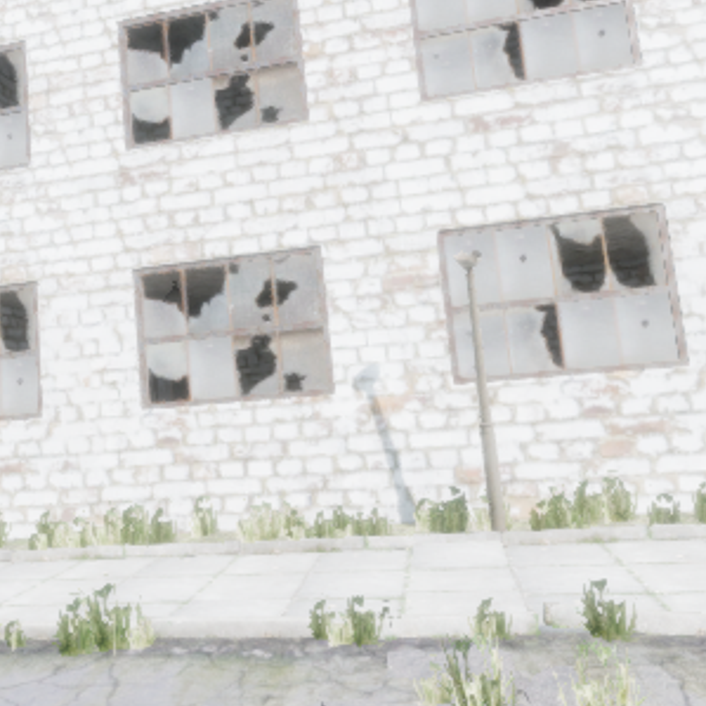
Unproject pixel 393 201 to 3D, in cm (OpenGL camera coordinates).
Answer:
(51, 216, -1069)

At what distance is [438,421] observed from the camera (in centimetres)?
1054

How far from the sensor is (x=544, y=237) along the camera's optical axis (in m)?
15.0

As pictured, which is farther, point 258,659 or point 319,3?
point 319,3

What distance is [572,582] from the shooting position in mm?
7213

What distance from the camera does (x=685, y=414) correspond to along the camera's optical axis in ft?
33.6

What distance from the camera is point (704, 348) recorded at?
404 inches

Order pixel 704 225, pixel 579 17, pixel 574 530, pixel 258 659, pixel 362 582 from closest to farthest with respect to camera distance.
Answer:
pixel 258 659, pixel 362 582, pixel 574 530, pixel 704 225, pixel 579 17

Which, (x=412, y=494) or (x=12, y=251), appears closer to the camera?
(x=412, y=494)

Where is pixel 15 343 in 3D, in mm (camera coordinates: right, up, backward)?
(-8058, 241, -17056)

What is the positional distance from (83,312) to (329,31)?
5592mm

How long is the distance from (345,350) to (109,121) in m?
5.13

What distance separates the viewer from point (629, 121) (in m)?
10.4

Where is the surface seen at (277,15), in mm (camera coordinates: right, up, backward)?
(-1996, 8751, -18812)

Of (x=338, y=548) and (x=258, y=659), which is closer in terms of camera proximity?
(x=258, y=659)

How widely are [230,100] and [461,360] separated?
31.3 ft

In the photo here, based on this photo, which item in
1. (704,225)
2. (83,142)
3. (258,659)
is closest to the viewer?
(258,659)

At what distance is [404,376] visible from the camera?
10.6 m

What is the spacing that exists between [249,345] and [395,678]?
1572 centimetres

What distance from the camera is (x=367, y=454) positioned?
1062cm

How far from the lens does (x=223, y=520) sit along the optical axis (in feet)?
35.4

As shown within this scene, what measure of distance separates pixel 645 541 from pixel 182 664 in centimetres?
533

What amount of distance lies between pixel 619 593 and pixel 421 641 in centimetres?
196
